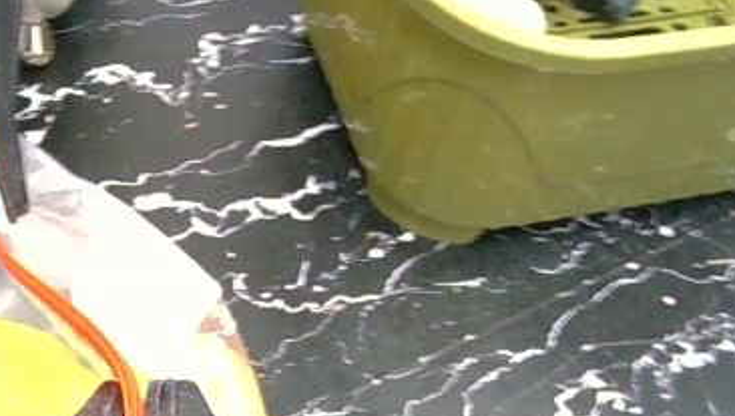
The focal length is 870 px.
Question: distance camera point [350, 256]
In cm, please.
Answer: 49.8 centimetres.

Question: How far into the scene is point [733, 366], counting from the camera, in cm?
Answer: 50.2 centimetres.

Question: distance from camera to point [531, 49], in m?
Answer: 0.370 metres.

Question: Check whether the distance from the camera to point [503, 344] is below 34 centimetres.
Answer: No.

